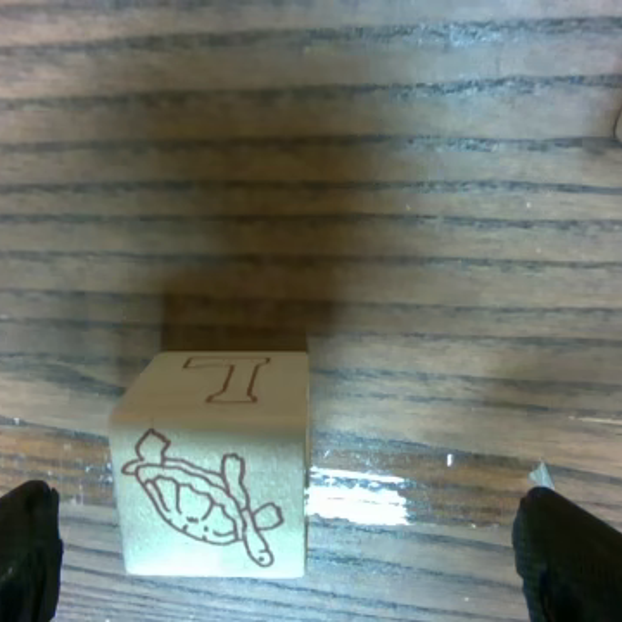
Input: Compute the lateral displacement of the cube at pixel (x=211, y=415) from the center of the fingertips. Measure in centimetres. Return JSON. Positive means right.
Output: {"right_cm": -1.2}
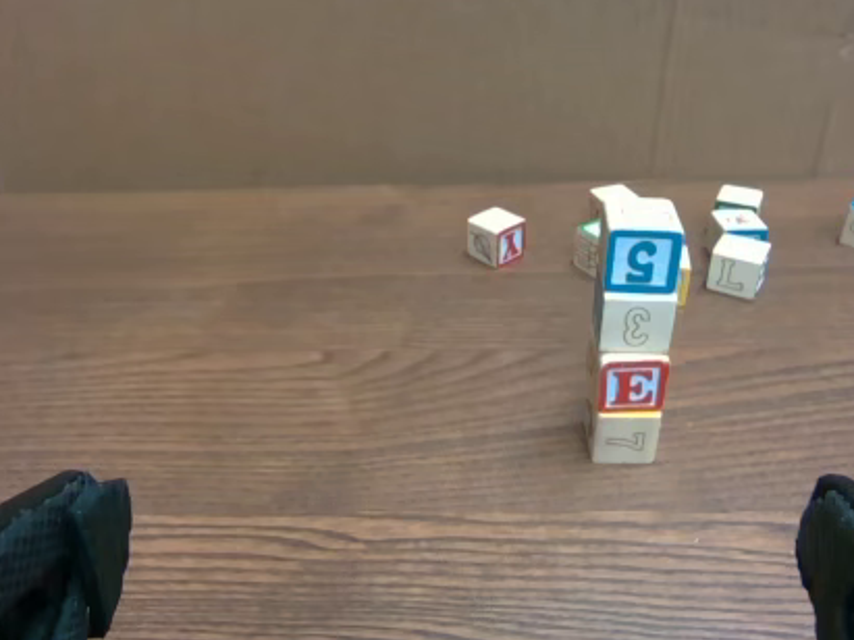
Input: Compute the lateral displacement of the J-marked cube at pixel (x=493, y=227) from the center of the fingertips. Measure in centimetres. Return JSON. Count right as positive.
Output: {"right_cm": 3.7}
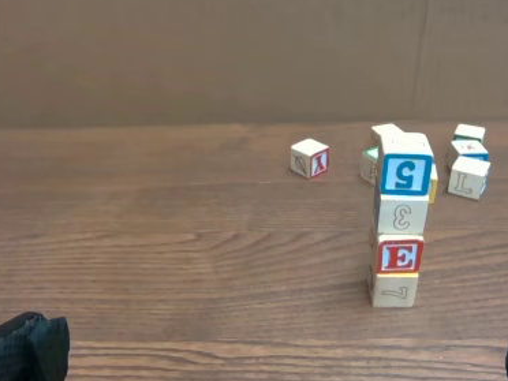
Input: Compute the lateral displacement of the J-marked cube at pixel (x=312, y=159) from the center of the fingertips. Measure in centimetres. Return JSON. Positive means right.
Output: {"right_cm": 4.1}
